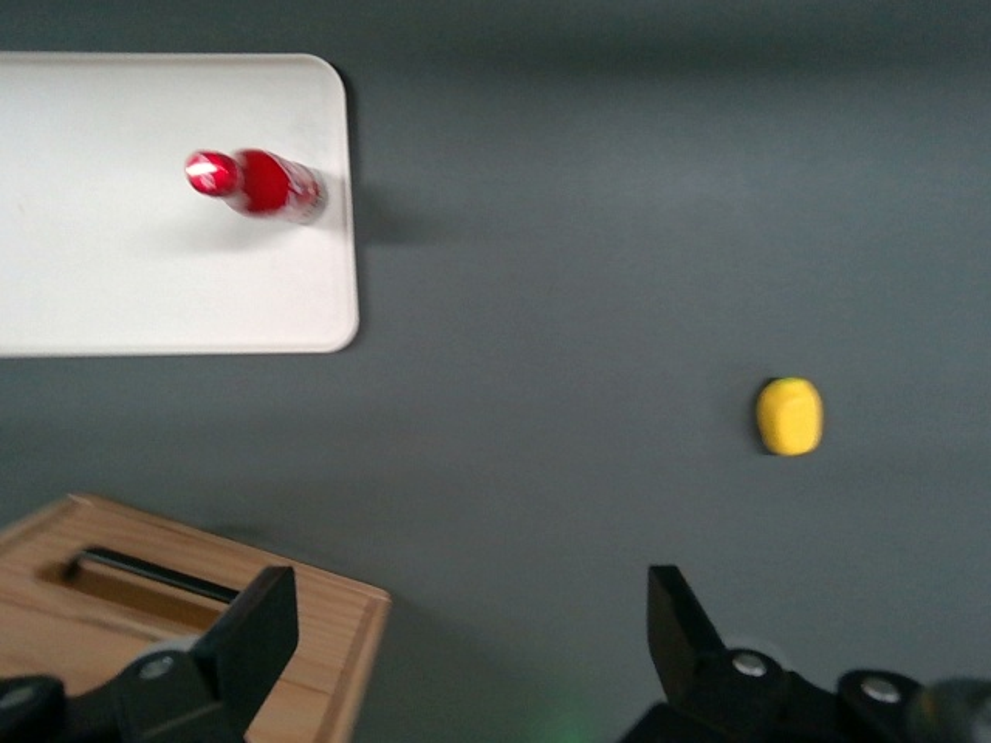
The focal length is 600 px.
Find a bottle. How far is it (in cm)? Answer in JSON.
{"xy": [259, 184], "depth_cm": 42.1}
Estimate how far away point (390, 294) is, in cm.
57.6
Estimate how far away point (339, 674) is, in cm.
49.5
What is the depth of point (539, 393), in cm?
60.1
